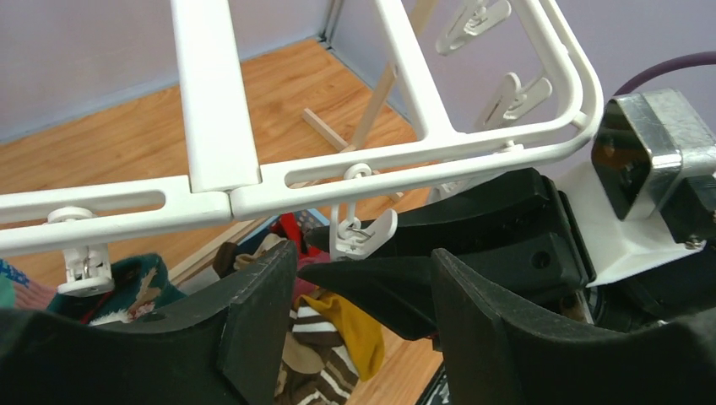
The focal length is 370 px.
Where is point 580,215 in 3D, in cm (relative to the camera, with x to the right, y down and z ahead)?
(10.1, 0.4, 16.9)

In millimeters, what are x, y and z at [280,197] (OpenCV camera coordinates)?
(-30, -3, 132)

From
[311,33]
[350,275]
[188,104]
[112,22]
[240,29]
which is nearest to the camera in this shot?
[188,104]

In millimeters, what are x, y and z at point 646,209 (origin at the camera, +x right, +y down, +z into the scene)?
(112, 1, 143)

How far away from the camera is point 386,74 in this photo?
0.592m

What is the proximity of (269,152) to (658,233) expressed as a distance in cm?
63.4

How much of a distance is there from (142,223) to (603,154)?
0.185 m

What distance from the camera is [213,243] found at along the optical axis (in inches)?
21.82

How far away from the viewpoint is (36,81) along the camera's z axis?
528mm

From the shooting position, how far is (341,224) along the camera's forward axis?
0.593ft

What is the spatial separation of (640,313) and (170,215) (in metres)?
0.239

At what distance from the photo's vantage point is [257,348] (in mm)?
97

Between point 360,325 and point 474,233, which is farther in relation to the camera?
point 360,325

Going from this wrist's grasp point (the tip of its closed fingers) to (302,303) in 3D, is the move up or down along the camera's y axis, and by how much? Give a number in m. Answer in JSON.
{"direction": "down", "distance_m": 0.091}

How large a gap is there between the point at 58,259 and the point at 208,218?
1.677ft

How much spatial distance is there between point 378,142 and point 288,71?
0.265 m

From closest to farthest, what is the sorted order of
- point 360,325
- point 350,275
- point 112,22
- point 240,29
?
point 350,275 → point 360,325 → point 112,22 → point 240,29

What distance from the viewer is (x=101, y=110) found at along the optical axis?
2.023 feet

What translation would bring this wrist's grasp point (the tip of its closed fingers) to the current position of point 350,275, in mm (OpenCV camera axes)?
(-6, 15, 28)

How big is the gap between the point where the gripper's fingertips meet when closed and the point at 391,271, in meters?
0.028

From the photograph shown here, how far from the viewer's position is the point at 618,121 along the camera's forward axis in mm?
144

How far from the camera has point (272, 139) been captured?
2.329 feet

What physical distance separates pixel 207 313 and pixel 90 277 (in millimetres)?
79

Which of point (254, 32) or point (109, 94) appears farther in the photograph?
point (254, 32)

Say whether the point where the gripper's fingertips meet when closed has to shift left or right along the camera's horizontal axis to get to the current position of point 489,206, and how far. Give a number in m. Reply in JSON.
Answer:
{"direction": "right", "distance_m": 0.061}

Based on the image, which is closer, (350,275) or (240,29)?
(350,275)

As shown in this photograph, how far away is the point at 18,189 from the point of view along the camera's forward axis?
20.06 inches
